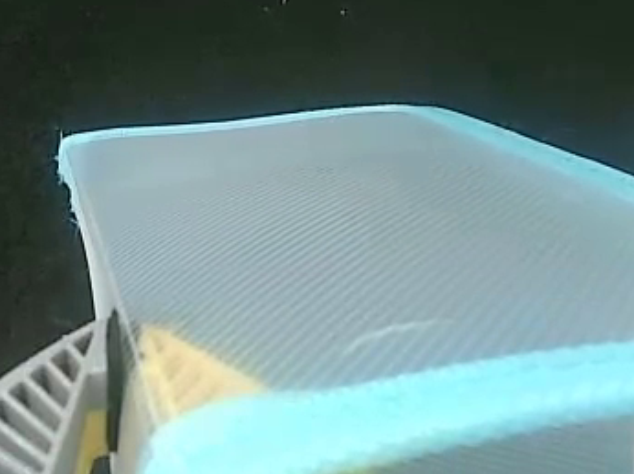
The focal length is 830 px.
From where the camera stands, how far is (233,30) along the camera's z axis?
0.351m

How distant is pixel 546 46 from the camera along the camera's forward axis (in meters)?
0.364

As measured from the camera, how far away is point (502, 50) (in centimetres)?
36.1

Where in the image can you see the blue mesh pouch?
(371, 240)

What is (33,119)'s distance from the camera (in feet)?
1.102

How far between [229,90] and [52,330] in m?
0.121

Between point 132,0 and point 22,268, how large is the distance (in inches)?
4.90

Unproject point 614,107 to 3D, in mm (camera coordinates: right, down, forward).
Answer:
(120, -53, 359)

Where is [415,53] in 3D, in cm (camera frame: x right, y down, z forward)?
(4.0, -7.6, 35.6)

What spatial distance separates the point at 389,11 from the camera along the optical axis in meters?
0.360

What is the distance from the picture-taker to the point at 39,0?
0.348 m

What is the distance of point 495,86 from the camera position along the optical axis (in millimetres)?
356

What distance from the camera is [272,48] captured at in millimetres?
350
